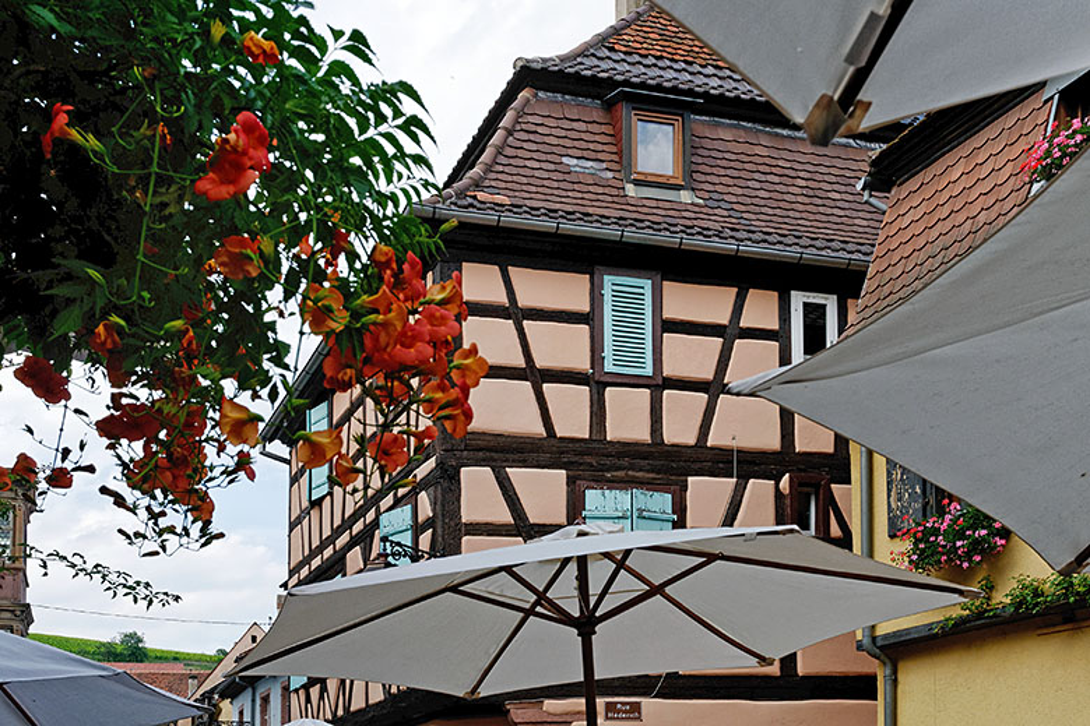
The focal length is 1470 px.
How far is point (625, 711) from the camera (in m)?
12.250
